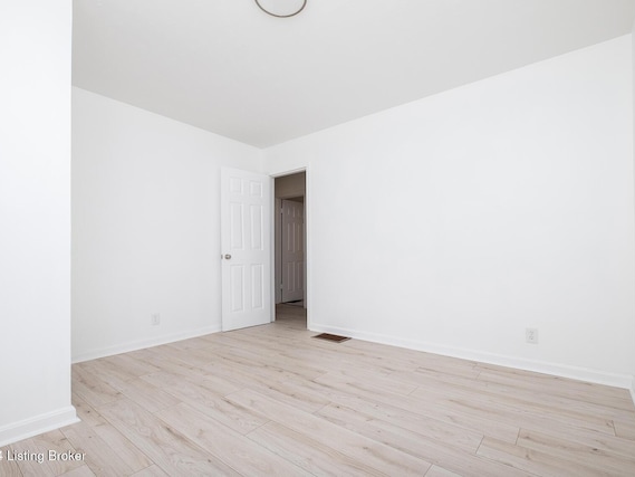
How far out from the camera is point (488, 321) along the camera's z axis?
9.22ft

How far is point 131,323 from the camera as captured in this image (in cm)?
333

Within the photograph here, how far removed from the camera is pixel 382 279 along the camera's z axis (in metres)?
3.50

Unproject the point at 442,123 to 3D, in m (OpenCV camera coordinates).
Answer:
(1.21, -1.11, 3.11)

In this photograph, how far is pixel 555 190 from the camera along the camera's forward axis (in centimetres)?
252

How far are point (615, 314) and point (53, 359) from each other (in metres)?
3.68

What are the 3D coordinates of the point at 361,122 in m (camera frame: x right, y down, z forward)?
(0.50, -1.33, 3.70)

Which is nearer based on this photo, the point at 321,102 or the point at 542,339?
the point at 542,339

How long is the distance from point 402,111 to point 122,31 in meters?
2.52

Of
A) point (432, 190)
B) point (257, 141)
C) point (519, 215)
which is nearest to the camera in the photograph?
point (519, 215)

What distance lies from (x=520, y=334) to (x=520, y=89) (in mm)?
2032

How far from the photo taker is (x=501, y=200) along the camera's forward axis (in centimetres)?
276

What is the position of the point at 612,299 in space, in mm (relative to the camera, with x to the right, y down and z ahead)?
(2117, 440, 2308)

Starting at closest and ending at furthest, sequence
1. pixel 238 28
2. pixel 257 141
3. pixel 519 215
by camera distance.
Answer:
pixel 238 28 < pixel 519 215 < pixel 257 141

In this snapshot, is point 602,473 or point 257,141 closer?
point 602,473

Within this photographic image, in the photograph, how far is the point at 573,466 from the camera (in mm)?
1464

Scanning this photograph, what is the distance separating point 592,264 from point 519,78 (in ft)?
5.24

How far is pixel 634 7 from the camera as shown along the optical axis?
2009 millimetres

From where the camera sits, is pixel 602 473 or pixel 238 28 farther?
pixel 238 28

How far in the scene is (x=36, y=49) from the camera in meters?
1.85

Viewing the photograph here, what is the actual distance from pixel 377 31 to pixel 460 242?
73.9 inches

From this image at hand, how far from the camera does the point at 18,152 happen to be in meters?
1.78

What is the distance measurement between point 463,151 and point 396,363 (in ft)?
6.62
